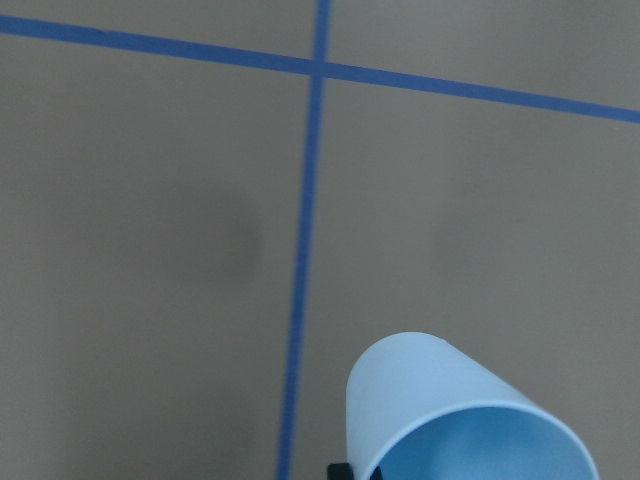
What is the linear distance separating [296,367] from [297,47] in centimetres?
21.7

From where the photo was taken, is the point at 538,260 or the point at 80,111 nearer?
the point at 80,111

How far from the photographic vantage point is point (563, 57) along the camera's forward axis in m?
0.362

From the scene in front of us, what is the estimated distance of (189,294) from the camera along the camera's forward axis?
30.1 centimetres

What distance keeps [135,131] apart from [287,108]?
9.6 centimetres

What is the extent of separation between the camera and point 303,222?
317 mm

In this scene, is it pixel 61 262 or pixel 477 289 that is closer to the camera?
pixel 61 262

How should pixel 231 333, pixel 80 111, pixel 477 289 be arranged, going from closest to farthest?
pixel 80 111
pixel 231 333
pixel 477 289

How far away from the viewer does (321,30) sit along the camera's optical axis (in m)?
0.307

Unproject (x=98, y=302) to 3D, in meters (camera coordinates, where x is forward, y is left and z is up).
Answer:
(0.286, 0.137, -0.037)

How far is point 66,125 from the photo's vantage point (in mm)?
272

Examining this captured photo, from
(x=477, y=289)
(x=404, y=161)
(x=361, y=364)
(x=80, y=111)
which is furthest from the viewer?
(x=477, y=289)

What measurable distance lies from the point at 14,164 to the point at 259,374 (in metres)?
0.198

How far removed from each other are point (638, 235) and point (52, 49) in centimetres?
46.4

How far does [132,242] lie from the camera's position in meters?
0.288

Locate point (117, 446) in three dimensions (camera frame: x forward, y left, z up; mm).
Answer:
(298, 130, -132)

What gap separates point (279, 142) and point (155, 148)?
78mm

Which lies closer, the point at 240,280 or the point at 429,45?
the point at 240,280

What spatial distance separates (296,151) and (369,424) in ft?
0.645

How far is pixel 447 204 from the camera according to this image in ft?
1.136

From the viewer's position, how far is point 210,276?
11.93 inches

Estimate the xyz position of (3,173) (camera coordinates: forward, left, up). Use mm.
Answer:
(265, 182, 39)

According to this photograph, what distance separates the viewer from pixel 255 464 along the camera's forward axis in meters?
0.325
